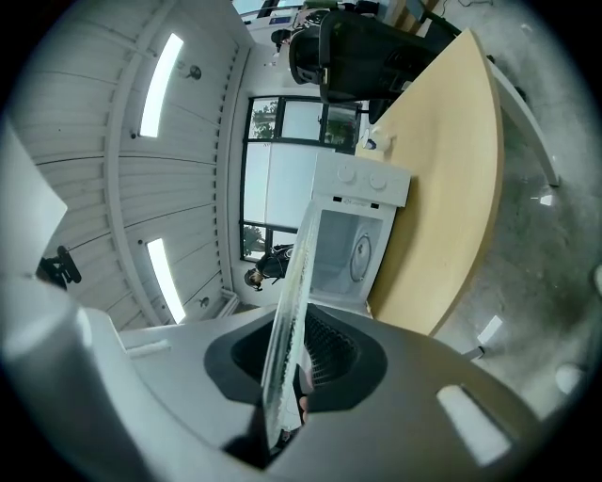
Q: Between the spot at pixel 342,198 and the microwave at 354,235, which is further from where the shot was taken?
A: microwave at 354,235
Q: Work out how far the spot at pixel 323,287 is from the camera's viewpoint. I need it in centimetres. Round it. Digits only.
A: 51
Q: Please report the distance between the lens and the spot at pixel 335,191. I need it in centimetres. Round it. Digits only.
A: 31
Q: Determine whether the spot at pixel 226,140 is positioned farther from the camera than the spot at pixel 388,190.
A: Yes
Q: Range to the spot at pixel 420,204? I need it in centimetres. Round it. Digits only.
A: 25
Q: What distance is there between the spot at pixel 359,211 and the spot at pixel 342,198? I need it in centimetres. Round it. Digits only.
A: 6
Q: If I'm looking through this camera, how far away is the spot at pixel 359,211? I need it in centimetres. Round it. Digits only.
A: 34
